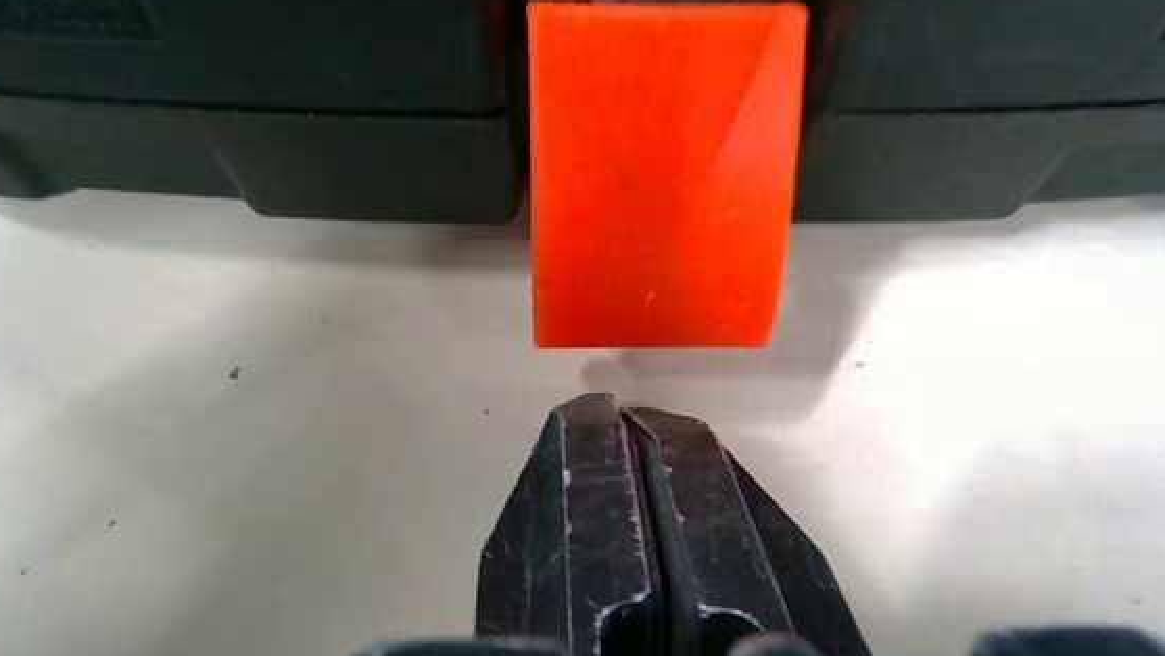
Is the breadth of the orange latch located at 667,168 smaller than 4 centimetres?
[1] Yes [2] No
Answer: 1
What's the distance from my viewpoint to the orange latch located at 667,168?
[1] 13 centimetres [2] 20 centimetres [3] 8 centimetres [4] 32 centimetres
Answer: 3
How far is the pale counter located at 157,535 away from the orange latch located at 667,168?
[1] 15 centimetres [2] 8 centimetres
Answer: 2
